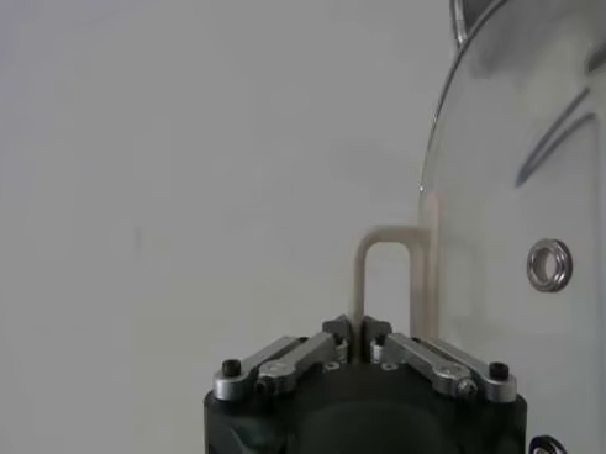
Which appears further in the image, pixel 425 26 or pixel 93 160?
pixel 93 160

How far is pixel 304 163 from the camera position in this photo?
55.6 centimetres

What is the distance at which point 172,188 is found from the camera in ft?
1.93

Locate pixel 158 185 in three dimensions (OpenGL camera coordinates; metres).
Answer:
(-0.204, 0.058, -0.591)

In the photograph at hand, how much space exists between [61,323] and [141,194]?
21.5 centimetres

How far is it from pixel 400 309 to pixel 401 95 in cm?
28.5

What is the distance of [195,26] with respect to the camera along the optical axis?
591 mm

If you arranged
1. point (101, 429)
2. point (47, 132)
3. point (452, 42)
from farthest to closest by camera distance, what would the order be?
point (47, 132) → point (101, 429) → point (452, 42)

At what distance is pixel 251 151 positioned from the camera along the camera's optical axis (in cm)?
56.9

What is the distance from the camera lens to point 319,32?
557mm

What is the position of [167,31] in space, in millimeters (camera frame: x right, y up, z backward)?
(-195, 282, -599)

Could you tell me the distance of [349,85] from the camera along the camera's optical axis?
1.798ft

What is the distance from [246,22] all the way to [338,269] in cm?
36.9

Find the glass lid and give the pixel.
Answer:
[576,248]

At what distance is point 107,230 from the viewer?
59.4 centimetres

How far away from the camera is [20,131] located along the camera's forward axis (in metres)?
0.62

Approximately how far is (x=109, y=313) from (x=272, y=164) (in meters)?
0.31

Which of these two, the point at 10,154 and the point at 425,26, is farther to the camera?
the point at 10,154
